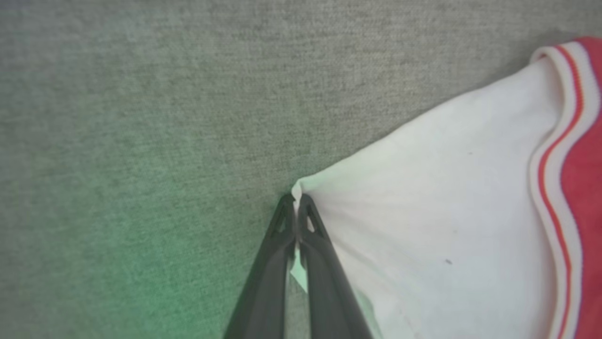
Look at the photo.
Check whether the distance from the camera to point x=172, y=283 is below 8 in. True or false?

True.

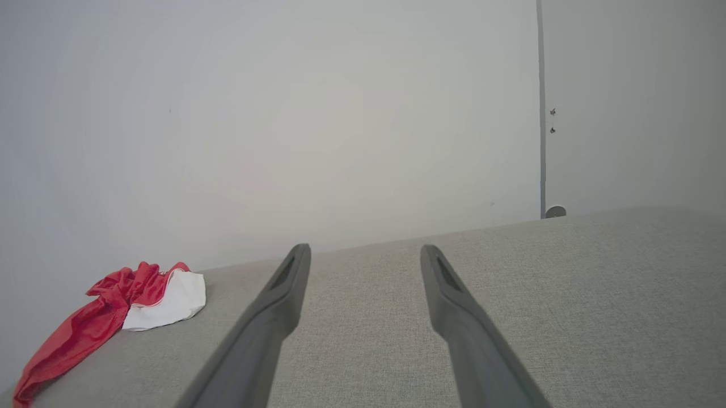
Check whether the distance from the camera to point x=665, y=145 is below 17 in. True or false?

False.

